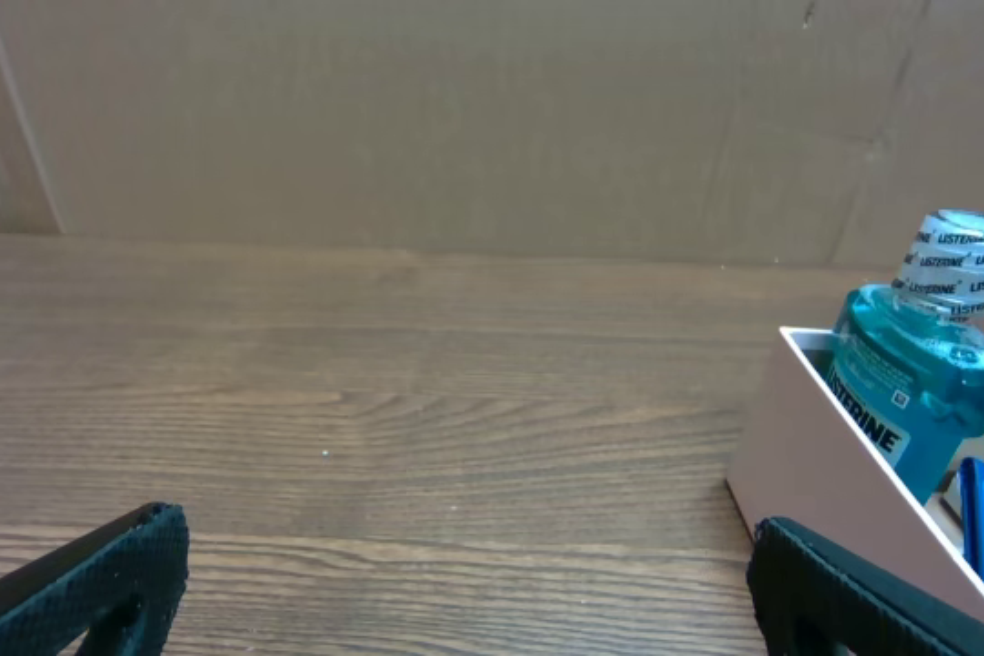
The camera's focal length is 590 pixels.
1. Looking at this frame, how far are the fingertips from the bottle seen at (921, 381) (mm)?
217mm from the fingertips.
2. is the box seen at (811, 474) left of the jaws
No
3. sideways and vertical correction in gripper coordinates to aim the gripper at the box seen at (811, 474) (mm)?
Shift 148mm right and 94mm down.
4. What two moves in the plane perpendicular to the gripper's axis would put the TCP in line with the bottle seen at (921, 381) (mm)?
Move 174mm right and 44mm down.
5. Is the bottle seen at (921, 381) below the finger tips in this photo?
No.
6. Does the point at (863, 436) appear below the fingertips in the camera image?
No.
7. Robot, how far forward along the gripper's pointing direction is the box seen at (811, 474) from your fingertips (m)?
0.128m ahead.
